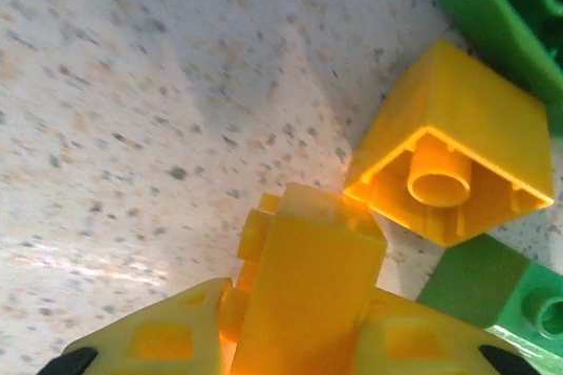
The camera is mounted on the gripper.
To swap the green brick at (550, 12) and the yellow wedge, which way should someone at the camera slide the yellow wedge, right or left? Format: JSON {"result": "right"}
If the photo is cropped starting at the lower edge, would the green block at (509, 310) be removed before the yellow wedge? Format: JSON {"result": "yes"}
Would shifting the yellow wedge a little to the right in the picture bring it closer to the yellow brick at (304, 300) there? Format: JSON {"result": "no"}
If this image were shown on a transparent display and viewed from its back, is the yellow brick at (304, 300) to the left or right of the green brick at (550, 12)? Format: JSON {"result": "right"}
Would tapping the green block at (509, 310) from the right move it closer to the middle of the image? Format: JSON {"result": "yes"}
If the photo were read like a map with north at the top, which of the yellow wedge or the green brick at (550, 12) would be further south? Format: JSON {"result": "the yellow wedge"}
